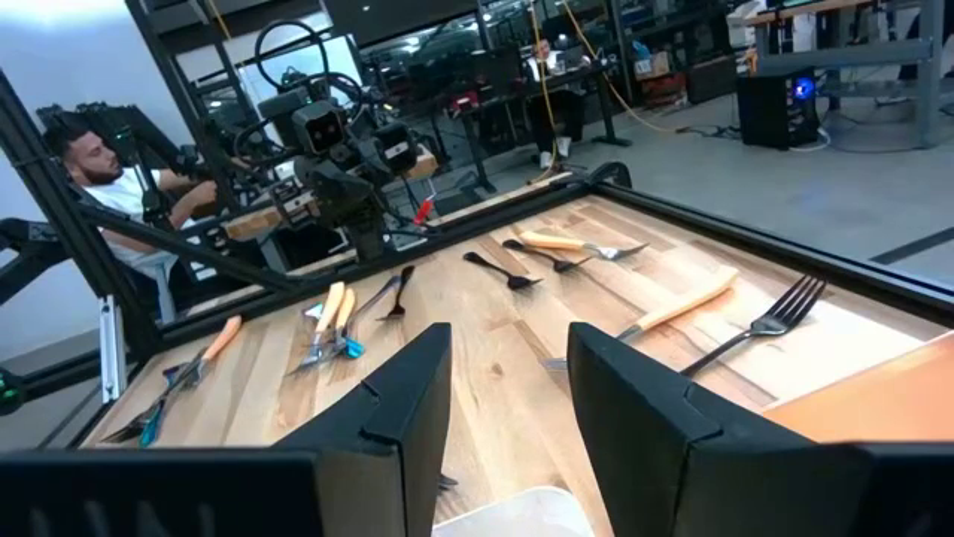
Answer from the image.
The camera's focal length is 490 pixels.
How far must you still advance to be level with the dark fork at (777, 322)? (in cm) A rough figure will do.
About 21 cm along the axis.
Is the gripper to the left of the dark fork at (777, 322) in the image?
Yes.
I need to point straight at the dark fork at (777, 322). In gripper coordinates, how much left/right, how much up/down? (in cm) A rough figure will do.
The gripper should go 20 cm right and 10 cm down.
